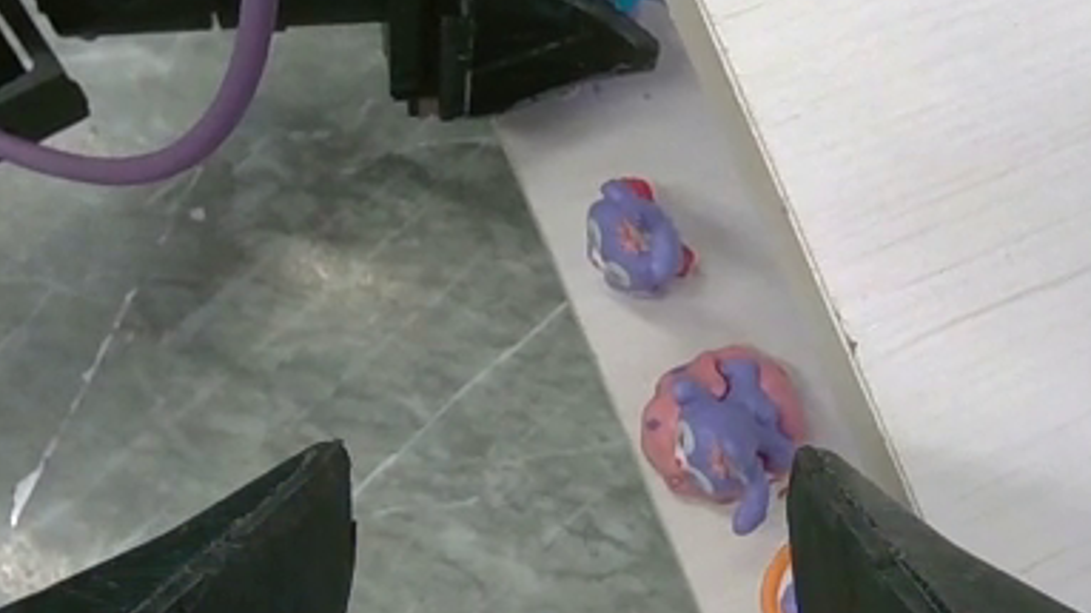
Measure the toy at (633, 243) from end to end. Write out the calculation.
Actual span ≈ 4.1 cm
Endpoints: (601, 193), (662, 289)
Apparent span = √((662 − 601)² + (289 − 193)²) = 114 px
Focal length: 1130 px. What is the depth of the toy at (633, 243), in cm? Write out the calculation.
Distance = focal length × actual span / apparent span = 1130 × 4.1 / 114 = 40.6 cm
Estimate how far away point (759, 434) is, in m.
0.405
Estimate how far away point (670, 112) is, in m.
0.461
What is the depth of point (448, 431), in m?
0.501
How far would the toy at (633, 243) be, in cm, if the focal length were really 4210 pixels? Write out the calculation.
Distance = focal length × actual span / apparent span = 4210 × 4.1 / 114 = 151.4 cm
